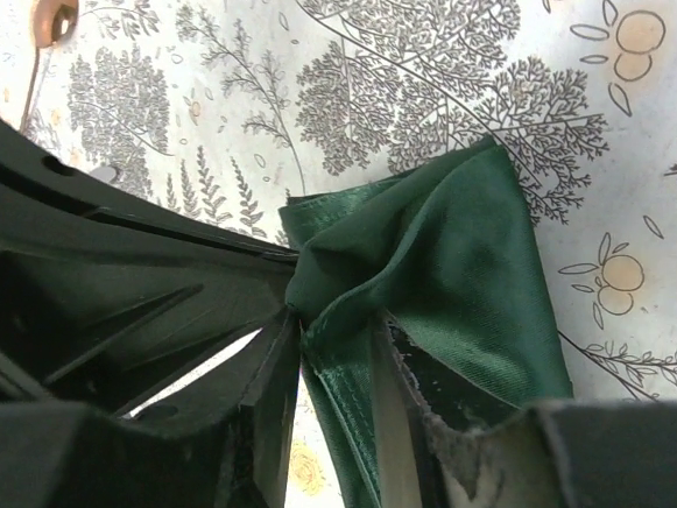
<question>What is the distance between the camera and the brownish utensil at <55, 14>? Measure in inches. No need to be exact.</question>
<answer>Around 14 inches</answer>
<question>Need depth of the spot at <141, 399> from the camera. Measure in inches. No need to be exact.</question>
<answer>Around 6 inches</answer>
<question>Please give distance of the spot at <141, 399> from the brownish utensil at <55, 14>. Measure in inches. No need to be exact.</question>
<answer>Around 13 inches</answer>
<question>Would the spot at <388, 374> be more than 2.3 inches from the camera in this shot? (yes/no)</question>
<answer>Yes</answer>
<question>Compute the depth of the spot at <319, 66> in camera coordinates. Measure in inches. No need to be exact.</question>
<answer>Around 8 inches</answer>
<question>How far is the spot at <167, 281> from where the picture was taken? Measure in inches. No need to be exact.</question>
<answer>Around 5 inches</answer>
